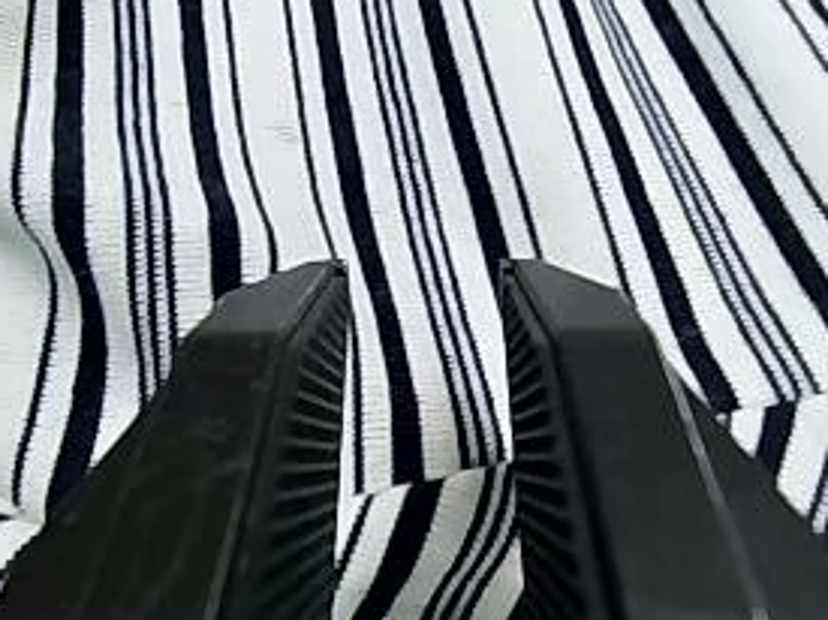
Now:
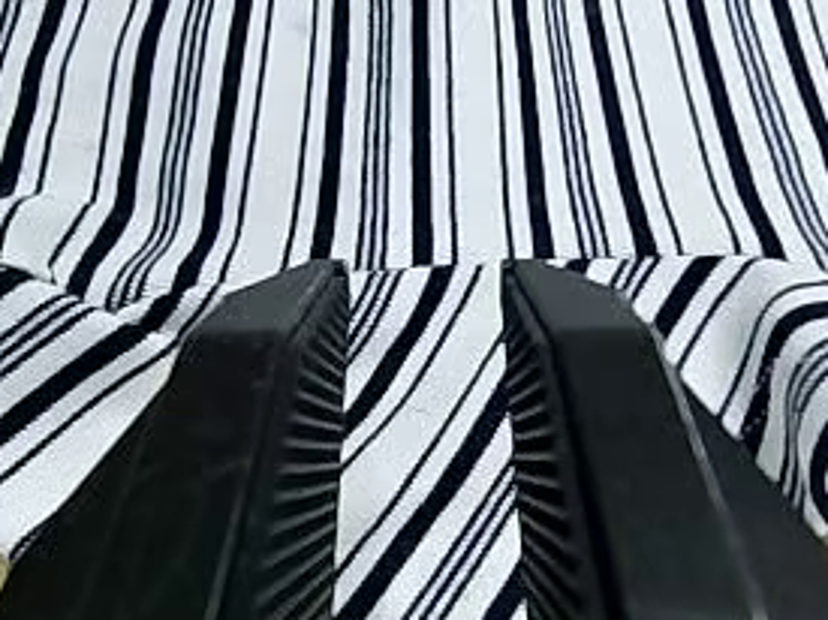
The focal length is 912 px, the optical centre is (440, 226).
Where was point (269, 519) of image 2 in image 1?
on the gripper
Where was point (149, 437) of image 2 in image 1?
on the gripper
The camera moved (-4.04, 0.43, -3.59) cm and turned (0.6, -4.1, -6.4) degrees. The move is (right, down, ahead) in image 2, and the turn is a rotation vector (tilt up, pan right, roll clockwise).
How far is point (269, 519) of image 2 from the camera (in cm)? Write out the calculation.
Match in image 1: it moves with the camera, so can't triangulate
Depth ~ 6.2 cm
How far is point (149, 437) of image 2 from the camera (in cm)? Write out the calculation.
Match in image 1: it moves with the camera, so can't triangulate
Depth ~ 6.6 cm
